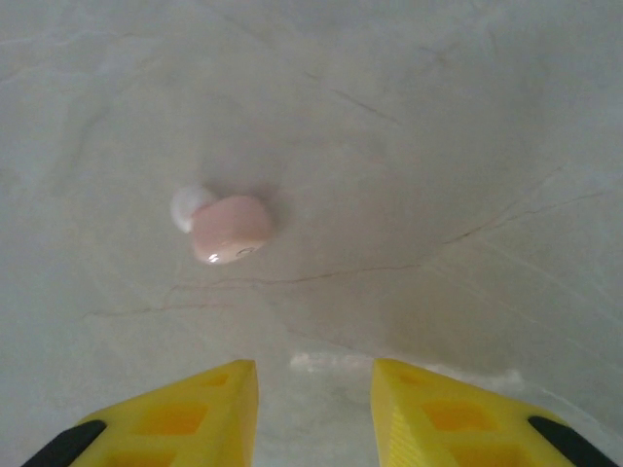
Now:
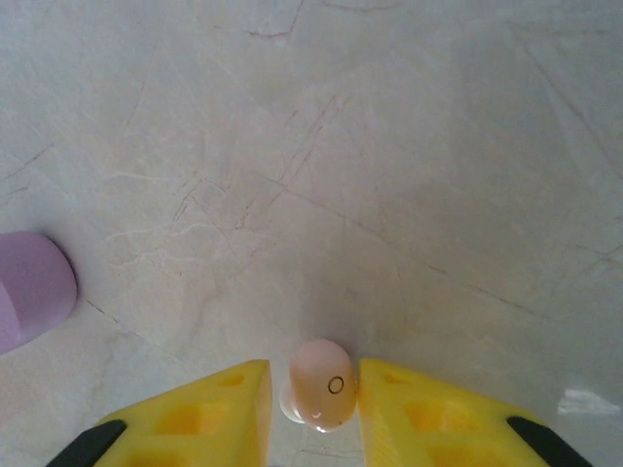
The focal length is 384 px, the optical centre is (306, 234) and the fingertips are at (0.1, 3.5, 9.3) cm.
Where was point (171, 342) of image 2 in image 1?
[48, 179]
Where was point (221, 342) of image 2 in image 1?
[102, 172]
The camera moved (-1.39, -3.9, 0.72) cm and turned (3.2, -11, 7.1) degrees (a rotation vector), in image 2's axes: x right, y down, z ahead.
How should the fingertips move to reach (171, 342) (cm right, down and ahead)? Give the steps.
Match in image 1: (48, 179)
Lens distortion: small
Corrected for the turn = (48, 179) rotated by (-3.2, 11, -7.1) degrees = (142, 230)
Parallax in y = 230 − 342 = -112 px
Pixels from centre = 230 − 234 = -4 px
Depth = (focal length × move down − pixels from centre × move ahead) ÷ parallax = (384 × (-3.9) − (-4) × 0.72) ÷ (-112) = (-1497.6 − (-2.88)) ÷ (-112) = -1494.72 ÷ (-112) = 13.3 cm
Right of the camera = (x − centre x) × depth ÷ focal length = (171 − 306) × 13.3 ÷ 384 = -4.7 cm
Down from the camera = (y − centre y) × depth ÷ focal length = (342 − 234) × 13.3 ÷ 384 = 3.7 cm
From the fingertips = (right, down, depth) − fingertips = (-4.7, 3.7, 13.3) − (0.1, 3.5, 9.3) = (-4.8, 0.2, 4.0) cm
Between the fingers? no
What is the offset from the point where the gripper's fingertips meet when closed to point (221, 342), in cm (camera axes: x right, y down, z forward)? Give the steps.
Match in image 1: (102, 172)
Lens distortion: small
Corrected for the turn = (102, 172) rotated by (-3.2, 11, -7.1) degrees = (185, 217)
Parallax in y = 217 − 342 = -125 px
Pixels from centre = 217 − 234 = -17 px
Depth = (focal length × move down − pixels from centre × move ahead) ÷ parallax = (384 × (-3.9) − (-17) × 0.72) ÷ (-125) = (-1497.6 − (-12.24)) ÷ (-125) = -1485.36 ÷ (-125) = 11.9 cm
Right of the camera = (x − centre x) × depth ÷ focal length = (221 − 306) × 11.9 ÷ 384 = -2.6 cm
Down from the camera = (y − centre y) × depth ÷ focal length = (342 − 234) × 11.9 ÷ 384 = 3.3 cm
From the fingertips = (right, down, depth) − fingertips = (-2.6, 3.3, 11.9) − (0.1, 3.5, 9.3) = (-2.7, -0.2, 2.6) cm
Between the fingers? no
